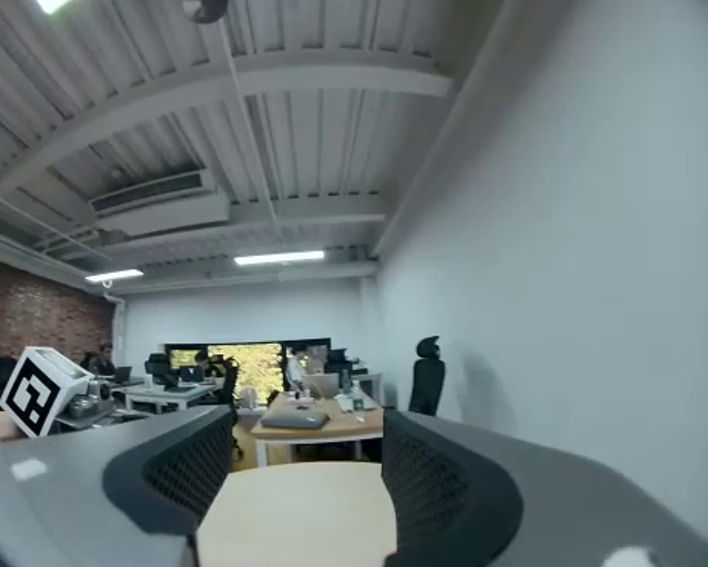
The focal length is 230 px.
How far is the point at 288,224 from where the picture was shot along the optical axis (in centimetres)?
264.7

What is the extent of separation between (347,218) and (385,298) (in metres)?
1.400

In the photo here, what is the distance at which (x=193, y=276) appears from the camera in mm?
3372

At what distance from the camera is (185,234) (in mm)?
2384

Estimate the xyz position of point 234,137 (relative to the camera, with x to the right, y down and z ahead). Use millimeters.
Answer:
(-978, -1292, 1679)

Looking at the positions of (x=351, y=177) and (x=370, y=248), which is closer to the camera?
(x=351, y=177)

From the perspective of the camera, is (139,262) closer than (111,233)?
No

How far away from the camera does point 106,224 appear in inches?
66.17

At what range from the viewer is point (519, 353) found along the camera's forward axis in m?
1.201

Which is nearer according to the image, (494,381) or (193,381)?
(494,381)

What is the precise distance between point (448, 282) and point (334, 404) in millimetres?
1312

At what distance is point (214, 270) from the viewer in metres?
3.542

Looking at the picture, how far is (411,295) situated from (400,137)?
1609 mm

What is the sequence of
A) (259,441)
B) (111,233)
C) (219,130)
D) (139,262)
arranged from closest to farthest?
(259,441) → (219,130) → (111,233) → (139,262)

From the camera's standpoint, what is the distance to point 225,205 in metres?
2.163

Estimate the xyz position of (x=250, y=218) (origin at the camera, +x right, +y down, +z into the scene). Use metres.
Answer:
(-1.192, -0.788, 2.507)

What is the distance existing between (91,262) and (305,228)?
4.270 metres

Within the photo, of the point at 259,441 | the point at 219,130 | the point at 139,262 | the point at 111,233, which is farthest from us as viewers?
the point at 139,262

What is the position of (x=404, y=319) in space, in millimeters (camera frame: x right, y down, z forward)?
(622, 440, 2885)

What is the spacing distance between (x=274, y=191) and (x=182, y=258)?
258.0 cm

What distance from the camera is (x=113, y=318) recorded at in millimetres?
3363

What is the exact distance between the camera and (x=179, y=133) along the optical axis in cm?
142.3

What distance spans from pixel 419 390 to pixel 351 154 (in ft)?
7.137
